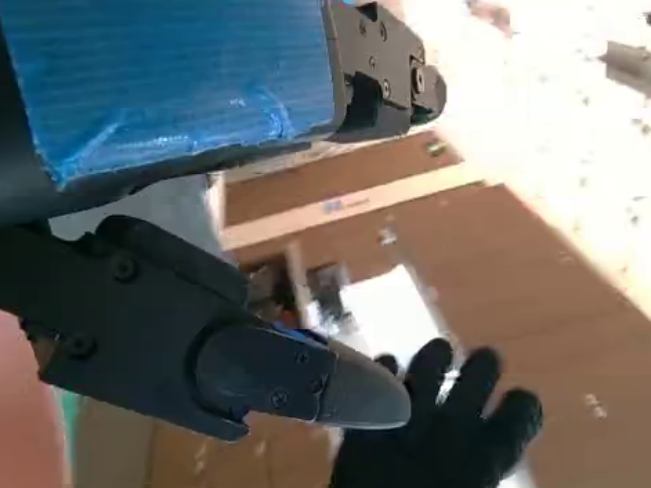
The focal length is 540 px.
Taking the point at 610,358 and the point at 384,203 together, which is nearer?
the point at 610,358

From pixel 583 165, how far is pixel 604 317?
4.826ft

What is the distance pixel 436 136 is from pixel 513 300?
2.406m

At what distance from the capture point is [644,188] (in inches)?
131.04

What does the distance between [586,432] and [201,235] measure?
1.918 m

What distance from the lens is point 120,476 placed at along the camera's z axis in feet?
7.592

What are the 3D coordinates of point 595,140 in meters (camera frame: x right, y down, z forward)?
(1.859, -0.715, 3.645)

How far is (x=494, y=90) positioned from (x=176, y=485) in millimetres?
3906

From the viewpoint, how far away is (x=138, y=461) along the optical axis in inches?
97.17

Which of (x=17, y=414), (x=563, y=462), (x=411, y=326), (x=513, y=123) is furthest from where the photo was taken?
(x=513, y=123)

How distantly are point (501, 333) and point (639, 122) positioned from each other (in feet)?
5.490

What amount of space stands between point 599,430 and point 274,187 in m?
3.101

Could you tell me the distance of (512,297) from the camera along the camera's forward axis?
298.9 centimetres

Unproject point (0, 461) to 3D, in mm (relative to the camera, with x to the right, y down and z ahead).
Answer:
(-182, 122, 310)

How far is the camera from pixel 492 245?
3.407 m

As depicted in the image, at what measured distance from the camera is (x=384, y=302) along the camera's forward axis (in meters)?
3.264

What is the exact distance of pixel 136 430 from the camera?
100.69 inches

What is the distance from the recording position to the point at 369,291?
10.998ft

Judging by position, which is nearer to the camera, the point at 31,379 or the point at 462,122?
the point at 31,379

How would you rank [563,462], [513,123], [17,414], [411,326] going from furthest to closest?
[513,123] → [411,326] → [563,462] → [17,414]

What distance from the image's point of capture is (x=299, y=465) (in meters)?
2.338

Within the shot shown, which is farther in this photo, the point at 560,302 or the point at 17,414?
the point at 560,302

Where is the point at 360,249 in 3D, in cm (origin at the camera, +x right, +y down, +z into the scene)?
(23.5, 3.7, 363.6)
